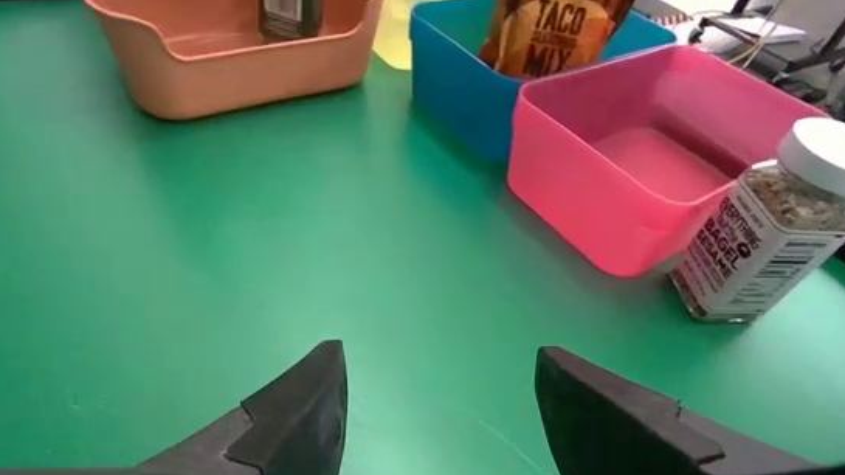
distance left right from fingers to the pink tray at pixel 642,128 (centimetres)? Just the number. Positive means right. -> 18.9
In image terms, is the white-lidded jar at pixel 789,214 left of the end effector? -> Nope.
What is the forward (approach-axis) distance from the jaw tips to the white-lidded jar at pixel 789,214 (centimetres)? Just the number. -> 13.0
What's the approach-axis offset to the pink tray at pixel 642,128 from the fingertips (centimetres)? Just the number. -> 34.0
